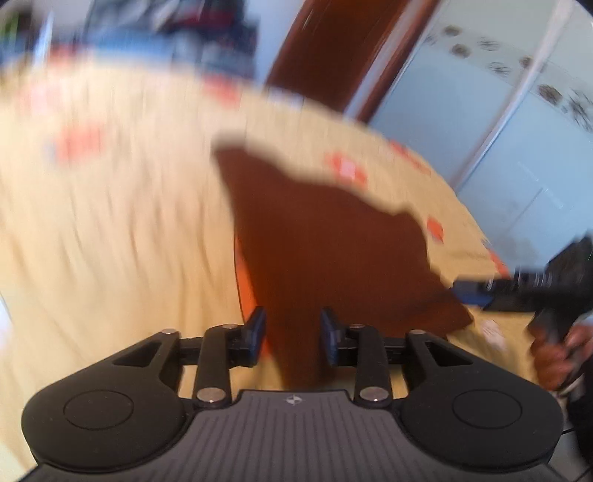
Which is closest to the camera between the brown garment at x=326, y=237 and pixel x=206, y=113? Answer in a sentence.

In the depth comparison of the brown garment at x=326, y=237 and pixel x=206, y=113, the closer one is the brown garment at x=326, y=237.

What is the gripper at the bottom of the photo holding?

Its jaws are open near the end of a brown cloth, and it does not clearly have a grip on anything.

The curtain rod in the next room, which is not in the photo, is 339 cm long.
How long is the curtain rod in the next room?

The curtain rod is 339 cm long.

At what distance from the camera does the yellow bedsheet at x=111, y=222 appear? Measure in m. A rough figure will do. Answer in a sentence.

The yellow bedsheet at x=111, y=222 is at a depth of 0.19 metres.

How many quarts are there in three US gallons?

12 quarts

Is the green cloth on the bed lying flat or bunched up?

The cloth is brown, not green.

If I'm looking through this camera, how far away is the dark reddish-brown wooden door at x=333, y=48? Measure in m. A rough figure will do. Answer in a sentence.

The camera sees the dark reddish-brown wooden door at x=333, y=48 at a depth of 2.07 metres.

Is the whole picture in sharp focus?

No, the gripper at the bottom is fairly sharp, but the bed and background are blurred.

